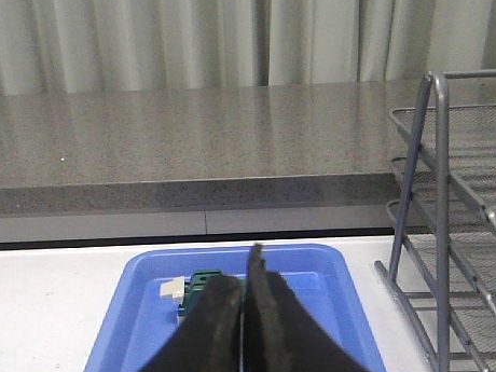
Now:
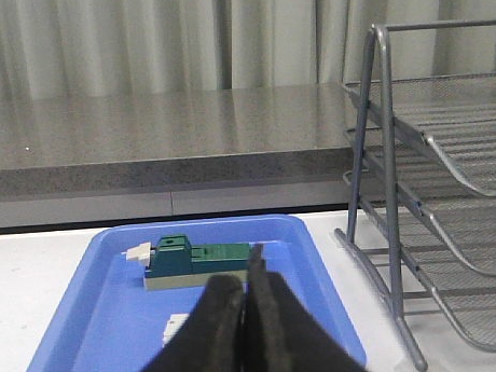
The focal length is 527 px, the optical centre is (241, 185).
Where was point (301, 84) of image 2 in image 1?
[341, 82]
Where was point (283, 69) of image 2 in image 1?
[322, 66]
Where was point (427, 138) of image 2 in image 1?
[488, 213]
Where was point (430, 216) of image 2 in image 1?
[487, 296]
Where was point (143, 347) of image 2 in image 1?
out of view
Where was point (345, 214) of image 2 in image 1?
[387, 242]
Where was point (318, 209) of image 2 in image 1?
[358, 233]
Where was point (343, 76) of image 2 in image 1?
[385, 72]
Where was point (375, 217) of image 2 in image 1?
[421, 265]
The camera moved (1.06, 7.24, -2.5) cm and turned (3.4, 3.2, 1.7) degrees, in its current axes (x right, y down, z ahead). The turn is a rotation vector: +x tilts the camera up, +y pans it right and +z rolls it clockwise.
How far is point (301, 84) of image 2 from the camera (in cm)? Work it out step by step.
Match in image 1: (341, 82)
Lens distortion: small
Corrected for the turn = (341, 82) rotated by (-3.4, -3.2, -1.7) degrees = (307, 112)
Disparity in y = 112 - 84 = 28 px
Pixels from centre = 112 - 185 = -73 px
Depth = (focal length * move down - pixels from centre * move ahead) / disparity = (527 * 7.24 - (-73) * (-2.5)) / 28 = (3815.48 - 182.5) / 28 = 3632.98 / 28 = 129.7 cm
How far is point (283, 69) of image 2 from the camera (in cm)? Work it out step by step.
Match in image 1: (322, 66)
Lens distortion: small
Corrected for the turn = (322, 66) rotated by (-3.4, -3.2, -1.7) degrees = (288, 97)
Disparity in y = 97 - 69 = 28 px
Pixels from centre = 97 - 185 = -88 px
Depth = (focal length * move down - pixels from centre * move ahead) / disparity = (527 * 7.24 - (-88) * (-2.5)) / 28 = (3815.48 - 220) / 28 = 3595.48 / 28 = 128.4 cm
